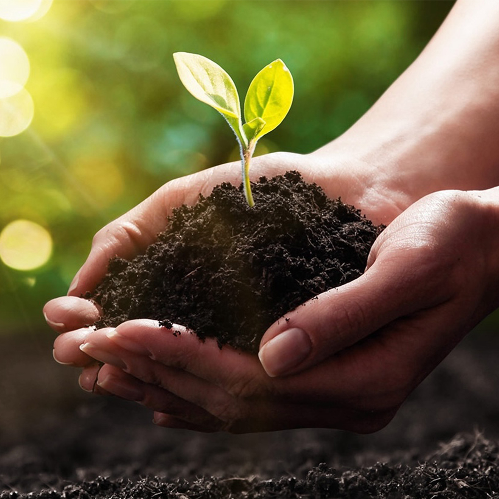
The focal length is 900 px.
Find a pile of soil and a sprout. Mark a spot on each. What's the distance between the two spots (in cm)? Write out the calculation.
Pile of soil: pixel (239, 261), depth ≈ 34.6 cm
Sprout: pixel (227, 101), depth ≈ 35.6 cm
Offset across the image ≈ 6.3 cm
Depth offset = 35.6 − 34.6 = 1.0 cm
Straight-line distance = √(offset across the image² + depth offset²) = √(6.3² + 1.0²) = 6.4 cm
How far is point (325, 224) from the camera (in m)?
0.371
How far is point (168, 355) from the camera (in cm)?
32.4
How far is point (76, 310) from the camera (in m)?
0.376
